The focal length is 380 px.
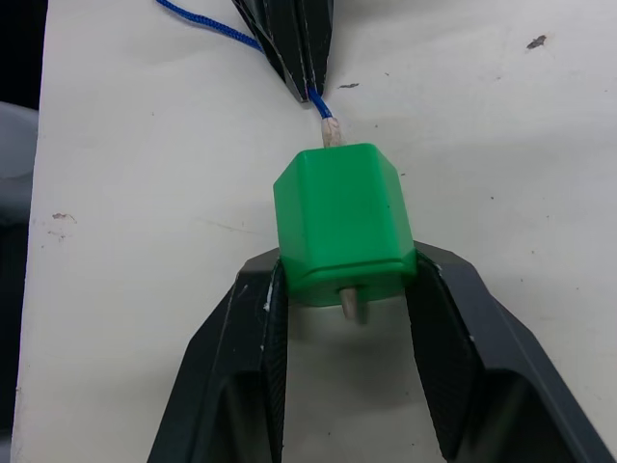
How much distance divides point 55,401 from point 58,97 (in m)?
0.098

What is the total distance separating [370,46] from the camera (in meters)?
0.125

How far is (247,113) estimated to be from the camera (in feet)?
0.398

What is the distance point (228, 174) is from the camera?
114mm

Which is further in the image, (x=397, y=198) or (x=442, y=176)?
(x=442, y=176)

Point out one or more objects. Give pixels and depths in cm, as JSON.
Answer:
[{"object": "green block", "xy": [342, 217], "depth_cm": 7.9}]

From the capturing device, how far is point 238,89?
12.5 centimetres

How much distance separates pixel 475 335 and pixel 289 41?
0.313ft

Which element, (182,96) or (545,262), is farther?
(182,96)

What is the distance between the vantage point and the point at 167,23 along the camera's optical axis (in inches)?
5.40

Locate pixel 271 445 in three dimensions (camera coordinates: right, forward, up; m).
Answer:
(-0.007, 0.066, -0.038)

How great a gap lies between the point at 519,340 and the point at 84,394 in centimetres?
10.3

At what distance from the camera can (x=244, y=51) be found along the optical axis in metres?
0.129

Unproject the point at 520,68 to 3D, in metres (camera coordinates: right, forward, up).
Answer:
(0.068, 0.120, 0.052)

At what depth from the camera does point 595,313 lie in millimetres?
93

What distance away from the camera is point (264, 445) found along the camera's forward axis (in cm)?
6.5

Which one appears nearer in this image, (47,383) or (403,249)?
(403,249)

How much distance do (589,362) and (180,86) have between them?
0.142 metres
